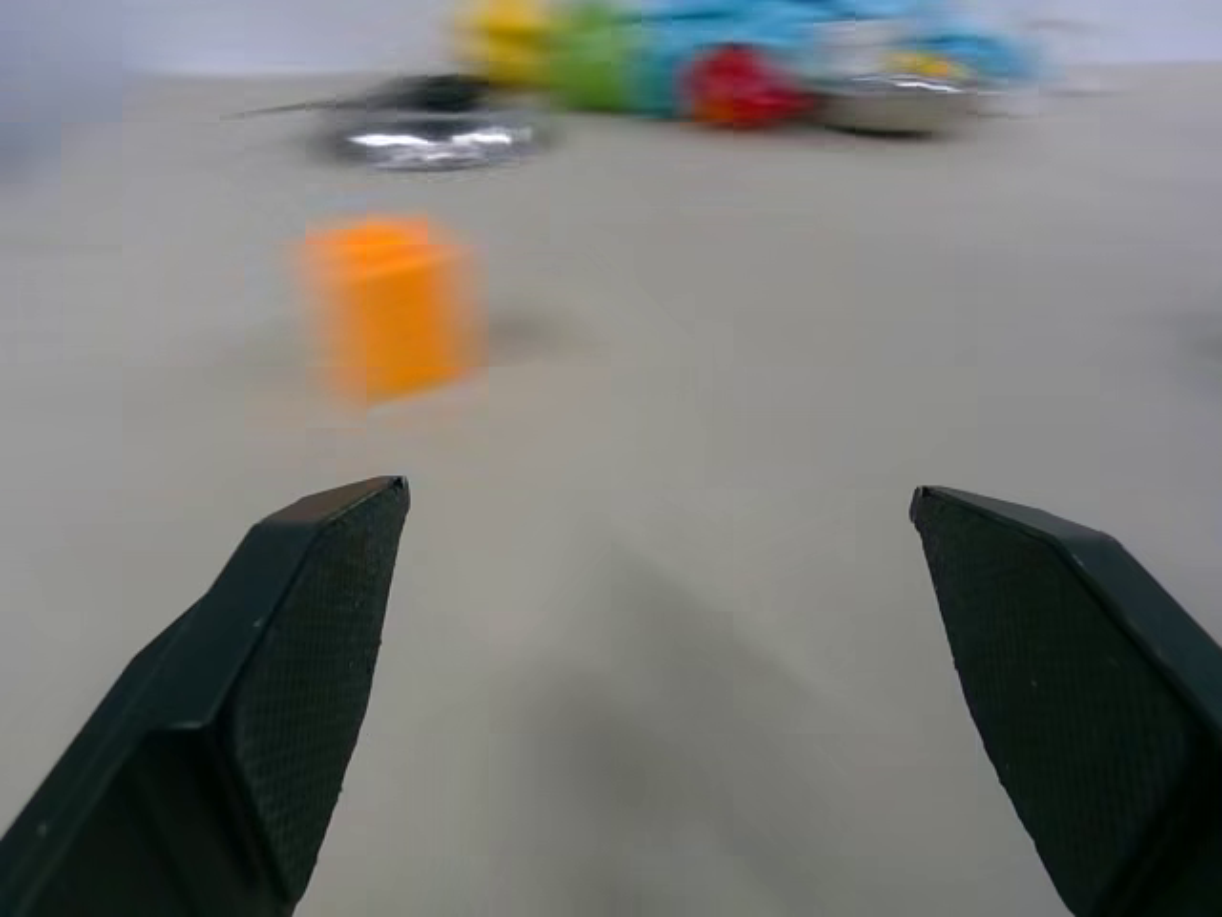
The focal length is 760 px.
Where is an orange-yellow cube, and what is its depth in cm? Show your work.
Position in the image: (392, 308)
Edge pixels: (373, 219), (413, 392)
Size in pixels = sqrt((413 - 373)^2 + (392 - 219)^2) = 178 px
Actual size ≈ 5.3 cm
Distance = focal length * actual size / size in pixels = 760 * 5.3 / 178 = 22.6 cm
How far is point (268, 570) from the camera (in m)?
0.07
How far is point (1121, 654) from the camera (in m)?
0.06
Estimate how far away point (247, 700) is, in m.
0.06
